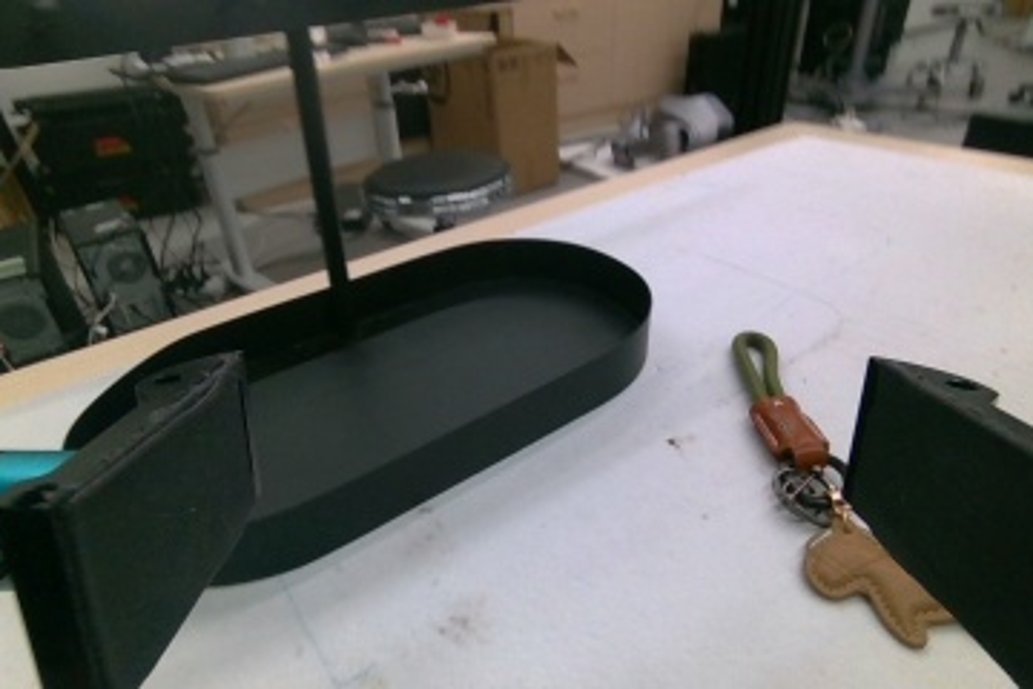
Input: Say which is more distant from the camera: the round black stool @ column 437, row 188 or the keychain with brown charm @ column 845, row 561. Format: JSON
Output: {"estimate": "round black stool"}
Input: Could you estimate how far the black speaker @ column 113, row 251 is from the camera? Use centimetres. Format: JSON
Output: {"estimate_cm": 144.3}
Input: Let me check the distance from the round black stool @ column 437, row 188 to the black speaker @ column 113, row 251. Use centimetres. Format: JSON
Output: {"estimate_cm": 82.3}
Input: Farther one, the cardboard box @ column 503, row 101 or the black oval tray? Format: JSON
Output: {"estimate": "cardboard box"}
